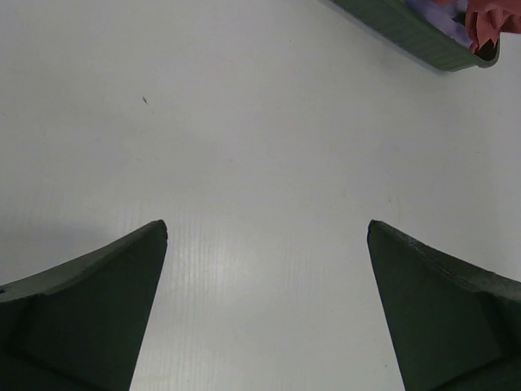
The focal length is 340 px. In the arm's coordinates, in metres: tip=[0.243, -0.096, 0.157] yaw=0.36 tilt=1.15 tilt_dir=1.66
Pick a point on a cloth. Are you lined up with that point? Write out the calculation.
Cloth: at (505, 3)
Where the gripper would land if lowered straight down: (171, 239)
Error right in the picture ≈ 0.321 m
Error up in the picture ≈ 0.266 m
Picture right, in the arm's axes = (cos(yaw), sin(yaw)) = (cos(0.36), sin(0.36)) = (0.936, 0.352)
Picture up, in the arm's axes = (-sin(yaw), cos(yaw)) = (-0.352, 0.936)
Move = error right * picture right + error up * picture up = 0.321 * (0.936, 0.352) + 0.266 * (-0.352, 0.936) = (0.207, 0.362) m
Goal = tip + move = (0.243, -0.096) + (0.207, 0.362) = (0.450, 0.266) m
Distance to move = sqrt(0.207^2 + 0.362^2) = 0.417 m
Lined up (within 0.02 m)? 0.417 >= 0.02, so no
